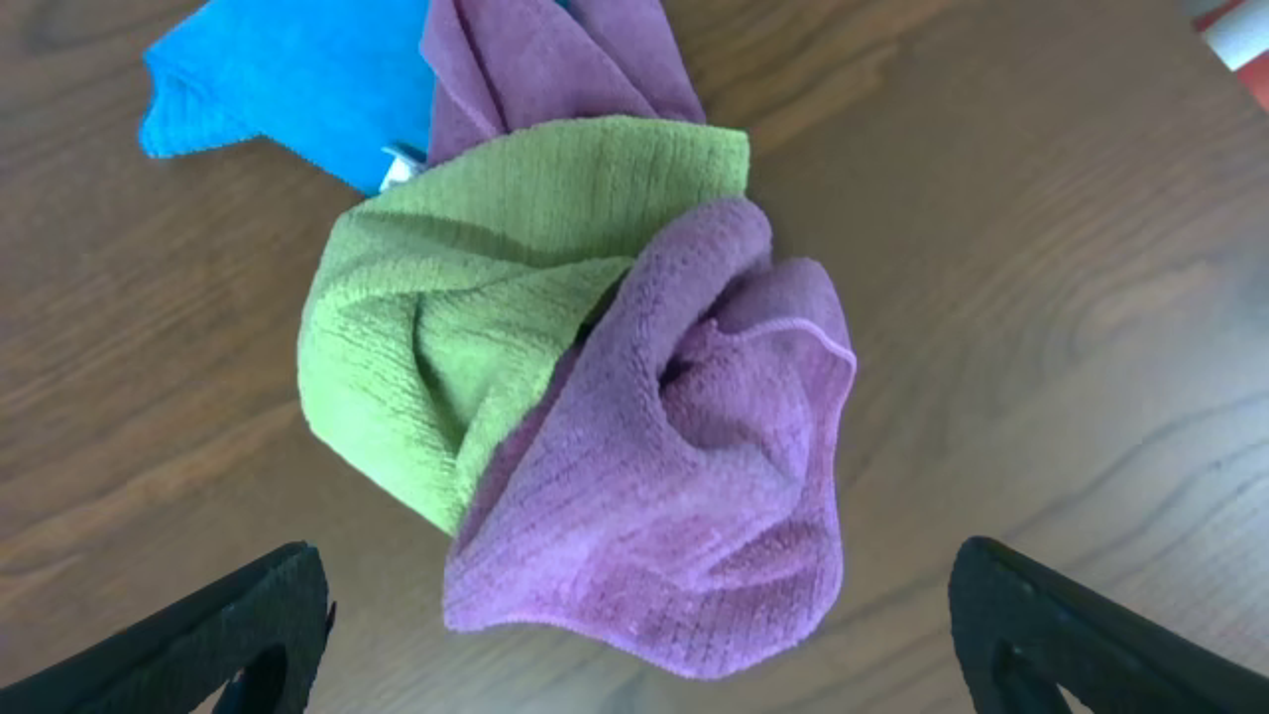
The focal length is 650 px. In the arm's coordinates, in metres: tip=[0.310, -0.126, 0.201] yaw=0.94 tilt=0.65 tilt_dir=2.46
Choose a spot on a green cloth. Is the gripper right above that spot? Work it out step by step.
Green cloth: pixel (478, 260)
Going straight down, the gripper lands at: (617, 543)
Gap right in the picture ≈ -0.055 m
Gap up in the picture ≈ 0.104 m
Picture right, in the arm's axes = (cos(yaw), sin(yaw)) = (cos(0.94), sin(0.94)) = (0.590, 0.808)
Picture up, in the arm's axes = (-sin(yaw), cos(yaw)) = (-0.808, 0.590)
Move = gap right · picture right + gap up · picture up = -0.055 · (0.590, 0.808) + 0.104 · (-0.808, 0.590) = (-0.116, 0.017) m
Target = tip + move = (0.310, -0.126) + (-0.116, 0.017) = (0.194, -0.109) m
Distance to move = √((-0.116)² + 0.017²) = 0.117 m
Lined up (within 0.02 m)? 0.117 ≥ 0.02, so no
